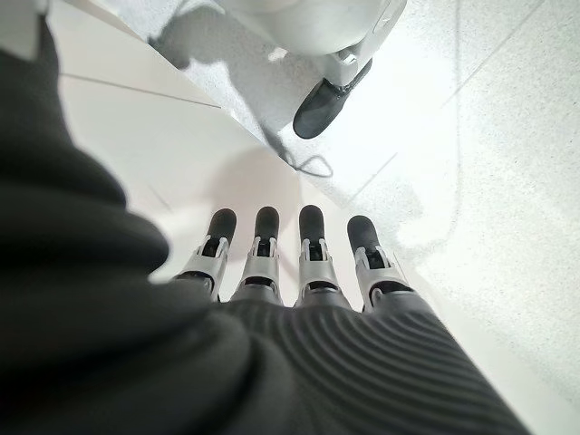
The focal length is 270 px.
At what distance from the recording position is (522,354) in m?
0.553

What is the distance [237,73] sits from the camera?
1.734 feet

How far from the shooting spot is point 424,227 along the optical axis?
0.539 meters

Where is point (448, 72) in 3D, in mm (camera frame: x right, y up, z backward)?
(315, 258, -463)

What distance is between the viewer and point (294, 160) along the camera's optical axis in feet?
1.867

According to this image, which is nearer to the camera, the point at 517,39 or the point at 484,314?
the point at 517,39

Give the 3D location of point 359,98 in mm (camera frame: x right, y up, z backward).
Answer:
(176, 232, -508)

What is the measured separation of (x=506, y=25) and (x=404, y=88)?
17.2 centimetres

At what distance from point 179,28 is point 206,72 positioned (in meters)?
0.100

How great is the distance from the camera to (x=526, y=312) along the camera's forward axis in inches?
20.86

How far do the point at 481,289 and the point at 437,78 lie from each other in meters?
0.417

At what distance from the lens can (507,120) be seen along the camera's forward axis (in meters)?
0.458

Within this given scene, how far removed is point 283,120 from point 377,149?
194mm

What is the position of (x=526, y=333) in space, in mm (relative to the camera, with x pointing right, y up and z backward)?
(534, -231, -541)

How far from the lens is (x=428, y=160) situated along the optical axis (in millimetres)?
507

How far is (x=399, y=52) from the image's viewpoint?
47.3cm

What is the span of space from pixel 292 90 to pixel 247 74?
3.62 inches

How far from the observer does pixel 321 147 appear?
550 millimetres

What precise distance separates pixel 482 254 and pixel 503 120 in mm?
246
